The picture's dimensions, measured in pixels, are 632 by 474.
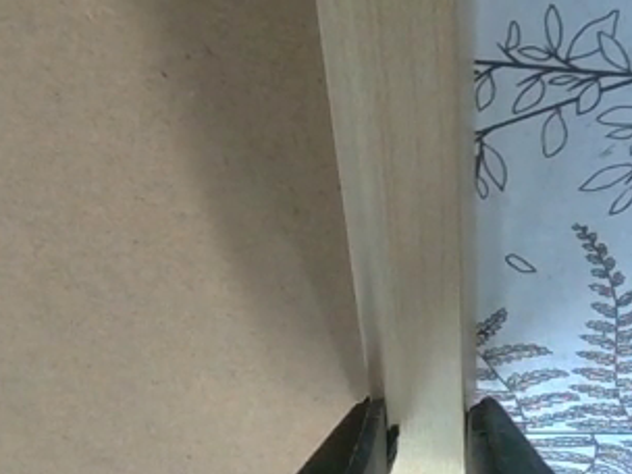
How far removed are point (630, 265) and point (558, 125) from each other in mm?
26

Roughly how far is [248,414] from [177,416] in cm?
1.5

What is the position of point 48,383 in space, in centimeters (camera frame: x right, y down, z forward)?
(-4.9, 2.8, 17.3)

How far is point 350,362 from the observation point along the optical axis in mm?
150

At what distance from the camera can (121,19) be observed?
0.388 feet

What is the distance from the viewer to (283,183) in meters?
0.13

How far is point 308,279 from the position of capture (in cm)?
13.9

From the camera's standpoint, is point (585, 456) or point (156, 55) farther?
point (585, 456)

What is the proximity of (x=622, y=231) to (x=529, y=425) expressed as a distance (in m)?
0.05

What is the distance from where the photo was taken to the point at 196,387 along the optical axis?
0.534ft

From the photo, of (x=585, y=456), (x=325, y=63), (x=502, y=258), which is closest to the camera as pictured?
(x=325, y=63)

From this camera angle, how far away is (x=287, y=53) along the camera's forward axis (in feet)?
0.38

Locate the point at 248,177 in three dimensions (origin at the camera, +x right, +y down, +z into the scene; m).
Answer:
(-0.009, -0.008, 0.130)

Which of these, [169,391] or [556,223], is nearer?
[556,223]

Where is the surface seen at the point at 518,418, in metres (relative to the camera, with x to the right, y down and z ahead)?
(0.037, 0.033, 0.158)

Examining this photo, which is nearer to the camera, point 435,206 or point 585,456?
point 435,206

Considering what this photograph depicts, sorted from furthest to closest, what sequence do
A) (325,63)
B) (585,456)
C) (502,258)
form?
(585,456)
(502,258)
(325,63)

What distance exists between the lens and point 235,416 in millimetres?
165

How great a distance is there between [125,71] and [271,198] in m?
0.03

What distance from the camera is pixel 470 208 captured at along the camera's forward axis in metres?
0.13

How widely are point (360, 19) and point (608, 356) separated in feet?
0.23

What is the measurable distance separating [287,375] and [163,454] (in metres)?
0.04

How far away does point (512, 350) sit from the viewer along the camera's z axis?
0.481 ft
